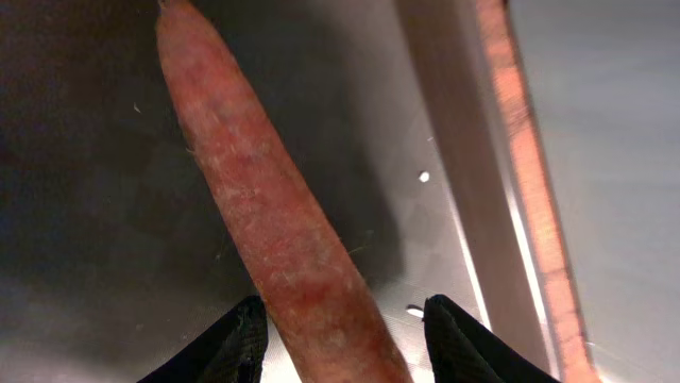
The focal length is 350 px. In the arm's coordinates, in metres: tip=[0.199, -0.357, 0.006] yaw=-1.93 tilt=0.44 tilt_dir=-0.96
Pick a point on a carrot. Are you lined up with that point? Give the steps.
Carrot: pixel (310, 285)
Going straight down, the gripper lands at: (339, 314)
Gap right in the picture ≈ -0.011 m
Gap up in the picture ≈ 0.015 m
Picture right, in the arm's axes = (cos(yaw), sin(yaw)) = (cos(-1.93), sin(-1.93)) = (-0.352, -0.936)
Picture up, in the arm's axes = (-sin(yaw), cos(yaw)) = (0.936, -0.352)
Move = gap right × picture right + gap up × picture up = -0.011 × (-0.352, -0.936) + 0.015 × (0.936, -0.352) = (0.018, 0.005) m
Target = tip + move = (0.199, -0.357) + (0.018, 0.005) = (0.217, -0.352) m
Distance to move = √(0.018² + 0.005²) = 0.019 m
Lined up (within 0.02 m)? 0.019 < 0.02, so yes
